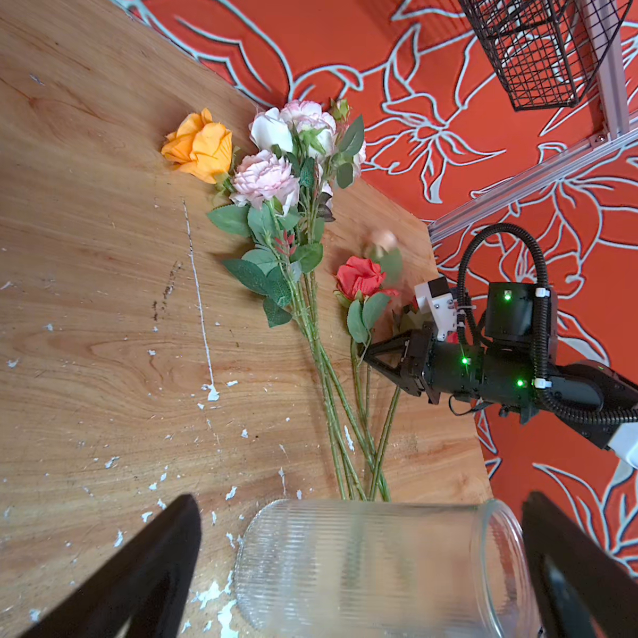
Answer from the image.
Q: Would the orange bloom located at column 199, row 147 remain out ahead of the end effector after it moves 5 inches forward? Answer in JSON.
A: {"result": true}
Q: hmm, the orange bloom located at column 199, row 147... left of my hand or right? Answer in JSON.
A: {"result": "left"}
